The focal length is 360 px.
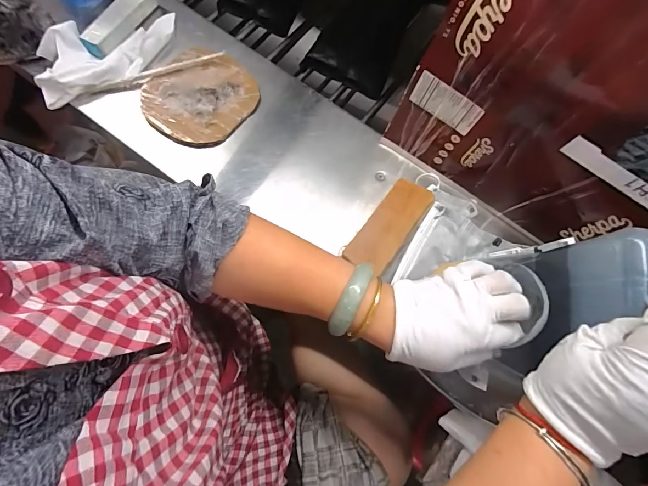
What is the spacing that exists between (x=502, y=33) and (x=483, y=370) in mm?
332

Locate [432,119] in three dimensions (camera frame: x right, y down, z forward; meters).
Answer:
(0.131, -0.150, 0.449)

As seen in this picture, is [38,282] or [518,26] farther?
[518,26]

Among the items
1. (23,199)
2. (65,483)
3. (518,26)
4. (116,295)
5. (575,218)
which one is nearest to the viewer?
(65,483)

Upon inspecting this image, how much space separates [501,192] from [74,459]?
49.1 centimetres

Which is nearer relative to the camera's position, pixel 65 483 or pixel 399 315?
pixel 65 483

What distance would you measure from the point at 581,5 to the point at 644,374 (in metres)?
0.27

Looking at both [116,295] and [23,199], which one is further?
[116,295]

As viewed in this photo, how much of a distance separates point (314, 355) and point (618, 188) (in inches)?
17.24

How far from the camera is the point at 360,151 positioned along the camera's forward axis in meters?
0.52

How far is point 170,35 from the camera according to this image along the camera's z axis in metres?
0.54

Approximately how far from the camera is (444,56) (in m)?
0.38

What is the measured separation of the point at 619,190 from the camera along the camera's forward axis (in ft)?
1.22

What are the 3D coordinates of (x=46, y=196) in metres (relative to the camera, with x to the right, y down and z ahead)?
(-0.173, -0.029, 0.218)

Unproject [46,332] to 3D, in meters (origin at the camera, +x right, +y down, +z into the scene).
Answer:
(-0.149, 0.048, 0.188)

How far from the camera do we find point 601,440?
0.811ft

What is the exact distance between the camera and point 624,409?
0.759 ft

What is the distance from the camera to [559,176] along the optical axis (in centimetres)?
40.2

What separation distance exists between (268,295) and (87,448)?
16.2cm

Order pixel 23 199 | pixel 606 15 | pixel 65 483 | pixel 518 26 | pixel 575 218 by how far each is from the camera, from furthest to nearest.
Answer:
pixel 575 218, pixel 518 26, pixel 606 15, pixel 23 199, pixel 65 483

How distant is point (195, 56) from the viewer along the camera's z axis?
53.0 centimetres

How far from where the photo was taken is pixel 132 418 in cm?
23.4

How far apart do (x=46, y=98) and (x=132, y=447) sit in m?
0.50
